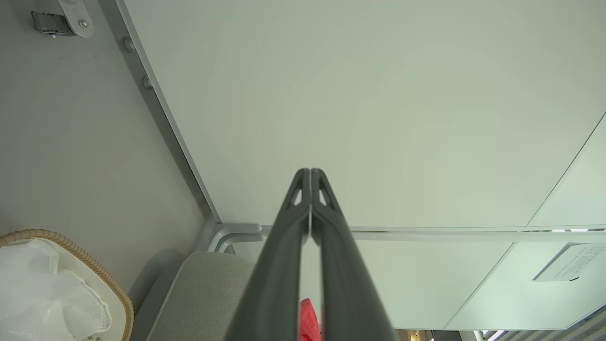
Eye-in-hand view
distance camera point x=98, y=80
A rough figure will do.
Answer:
Depth: 49 cm.
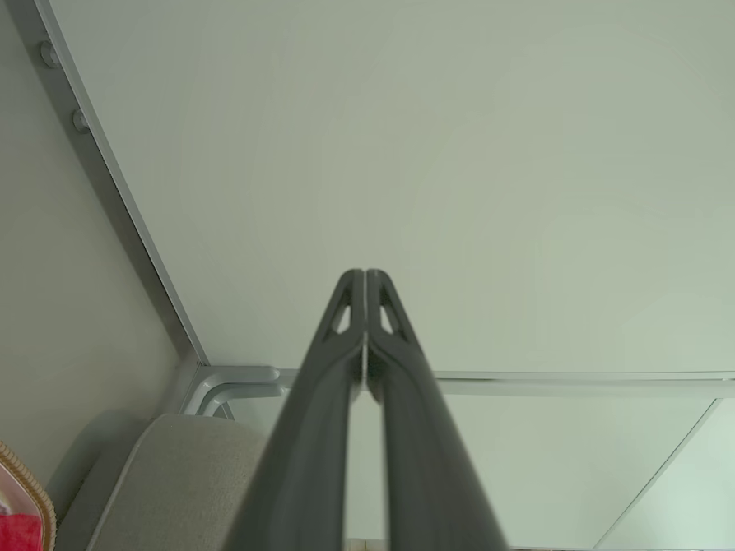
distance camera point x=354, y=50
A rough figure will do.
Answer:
Depth: 48 cm.
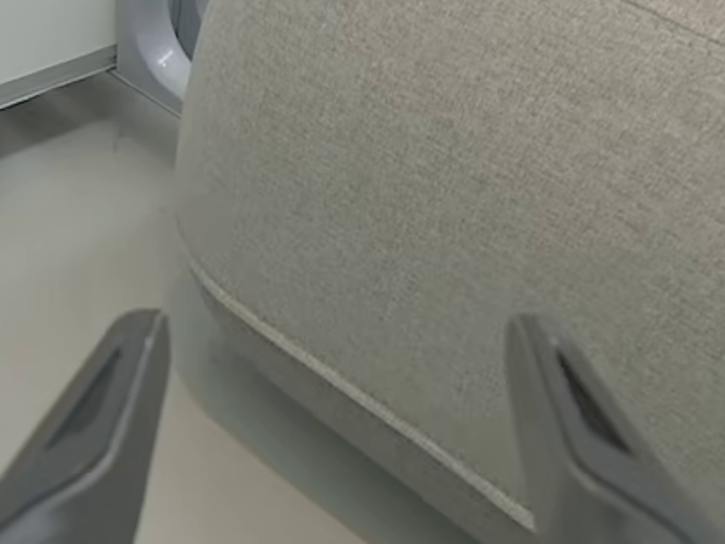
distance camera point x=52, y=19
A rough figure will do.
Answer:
Depth: 61 cm.
